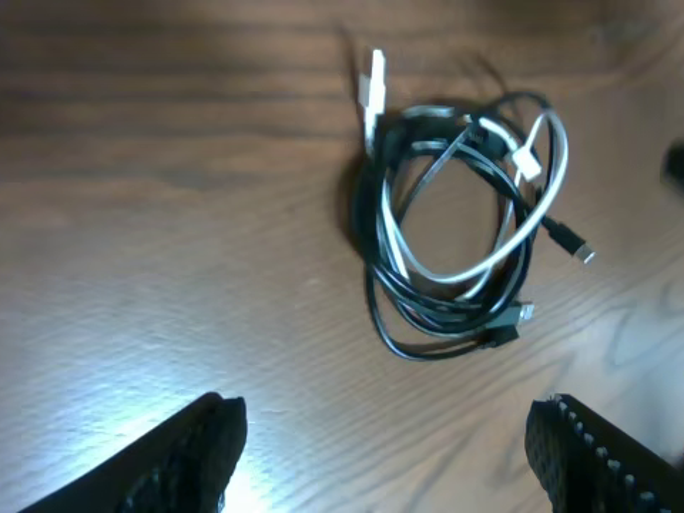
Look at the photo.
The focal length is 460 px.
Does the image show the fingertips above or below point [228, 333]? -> The fingertips appear below point [228, 333] in the image.
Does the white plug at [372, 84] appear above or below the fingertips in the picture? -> The white plug at [372, 84] appears above the fingertips in the picture.
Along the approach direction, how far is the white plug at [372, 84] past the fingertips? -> The along-axis distance from the fingertips to the white plug at [372, 84] works out to 17.2 centimeters.
